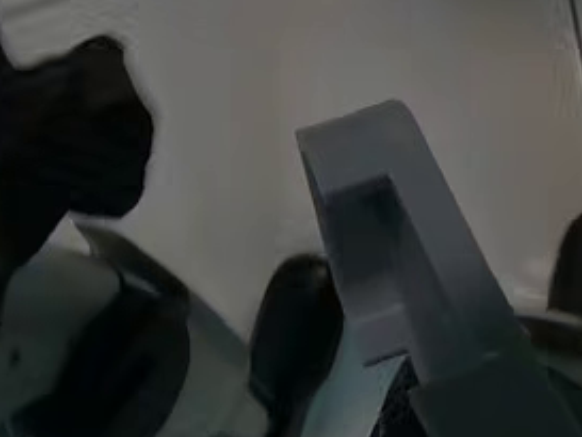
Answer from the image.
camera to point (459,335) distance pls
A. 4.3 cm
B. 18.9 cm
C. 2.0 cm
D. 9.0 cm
D.
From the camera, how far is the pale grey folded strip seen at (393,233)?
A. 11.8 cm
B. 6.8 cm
A.
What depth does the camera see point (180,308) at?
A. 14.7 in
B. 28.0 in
A.
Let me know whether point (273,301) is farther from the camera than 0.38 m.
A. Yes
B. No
A.
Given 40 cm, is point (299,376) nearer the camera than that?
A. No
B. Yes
A.
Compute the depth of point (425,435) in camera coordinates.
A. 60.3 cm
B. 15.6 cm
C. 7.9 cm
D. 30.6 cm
C.
